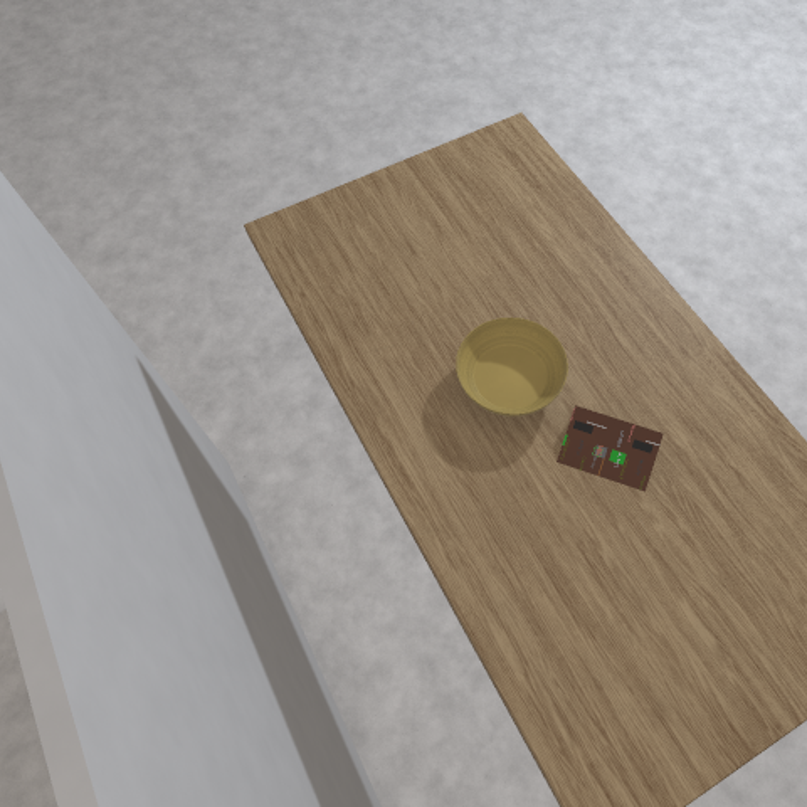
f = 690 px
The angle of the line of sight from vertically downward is 27 degrees.
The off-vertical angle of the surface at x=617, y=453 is 68 degrees.
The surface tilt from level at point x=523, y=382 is 0 degrees.
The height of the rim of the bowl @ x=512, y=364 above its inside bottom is 3.7 centimeters.
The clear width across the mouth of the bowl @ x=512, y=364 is 16.2 centimeters.
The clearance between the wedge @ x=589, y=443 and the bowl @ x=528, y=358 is 2.8 centimeters.
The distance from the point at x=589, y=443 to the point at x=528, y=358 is 16.5 centimeters.
